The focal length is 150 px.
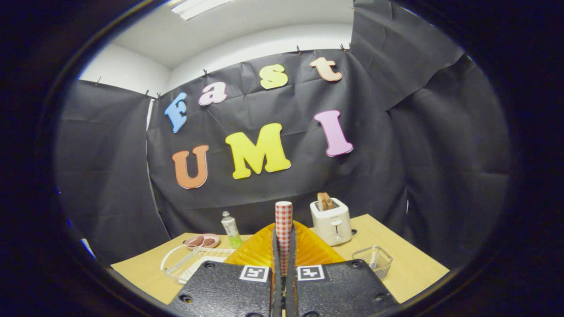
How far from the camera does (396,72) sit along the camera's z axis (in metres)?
0.53

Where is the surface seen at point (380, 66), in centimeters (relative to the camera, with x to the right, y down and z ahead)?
(61.2, -67.3, 63.1)

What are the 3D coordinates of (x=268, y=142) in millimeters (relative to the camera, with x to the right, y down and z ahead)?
(-75, -105, 859)

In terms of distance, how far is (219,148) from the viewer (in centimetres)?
86.5

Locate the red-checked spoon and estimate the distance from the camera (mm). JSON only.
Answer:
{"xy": [283, 226], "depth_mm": 105}

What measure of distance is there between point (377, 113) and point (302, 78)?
0.56 metres

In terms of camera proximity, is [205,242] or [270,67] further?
[270,67]

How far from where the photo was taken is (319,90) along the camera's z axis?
870 mm

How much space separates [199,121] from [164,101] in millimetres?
546

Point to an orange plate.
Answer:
(309, 250)

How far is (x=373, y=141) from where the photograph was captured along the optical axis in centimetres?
81.4

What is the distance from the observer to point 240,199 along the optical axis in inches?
32.67

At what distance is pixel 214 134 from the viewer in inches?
34.47

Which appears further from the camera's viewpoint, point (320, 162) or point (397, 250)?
point (320, 162)

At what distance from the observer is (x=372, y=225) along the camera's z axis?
0.52 m

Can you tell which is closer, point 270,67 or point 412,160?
point 412,160

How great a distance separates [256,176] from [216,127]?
428mm

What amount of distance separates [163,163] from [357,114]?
4.518 ft

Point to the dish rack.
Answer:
(190, 264)

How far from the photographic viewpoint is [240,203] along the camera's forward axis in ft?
2.71
